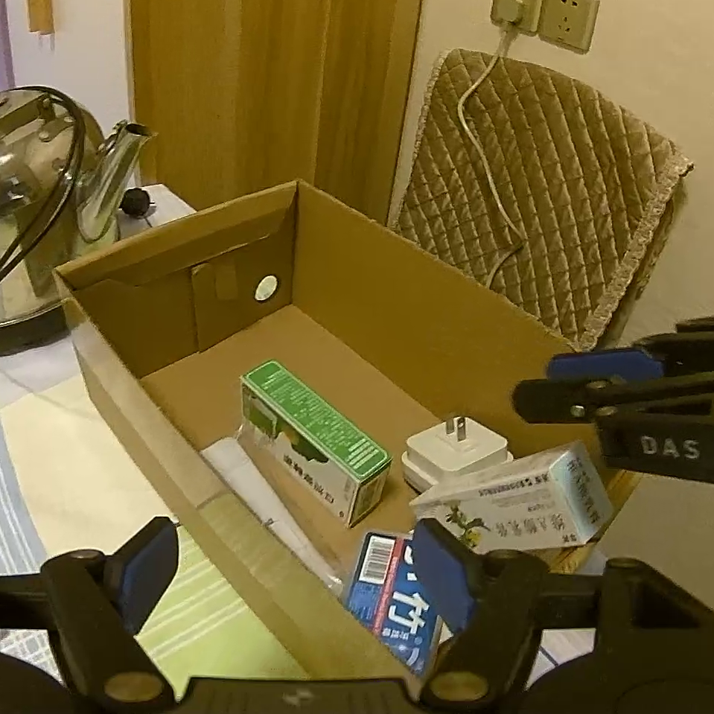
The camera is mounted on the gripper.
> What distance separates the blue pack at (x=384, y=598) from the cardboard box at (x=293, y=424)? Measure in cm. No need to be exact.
approximately 13 cm
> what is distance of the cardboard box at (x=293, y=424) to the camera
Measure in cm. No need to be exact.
approximately 35 cm
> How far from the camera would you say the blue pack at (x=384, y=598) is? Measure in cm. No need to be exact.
approximately 27 cm
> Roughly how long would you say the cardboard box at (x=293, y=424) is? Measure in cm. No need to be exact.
approximately 12 cm
